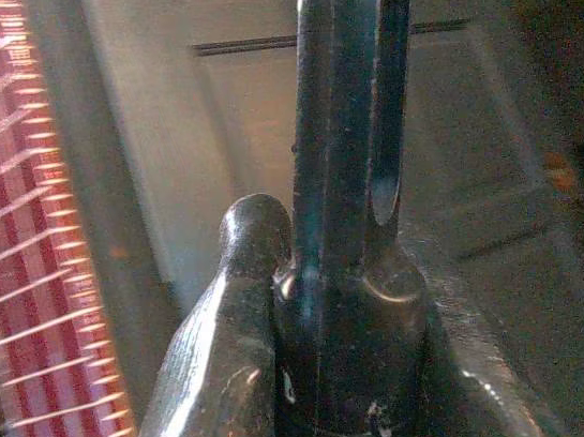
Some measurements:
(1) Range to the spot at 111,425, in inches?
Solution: 19.2 inches.
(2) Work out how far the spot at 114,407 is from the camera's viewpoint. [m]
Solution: 0.494 meters.
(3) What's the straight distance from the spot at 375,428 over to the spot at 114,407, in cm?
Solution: 51.5 centimeters.
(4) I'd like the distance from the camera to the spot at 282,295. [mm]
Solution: 63 millimeters.
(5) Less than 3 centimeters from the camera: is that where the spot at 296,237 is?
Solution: No.
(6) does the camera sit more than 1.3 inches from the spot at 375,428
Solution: Yes.
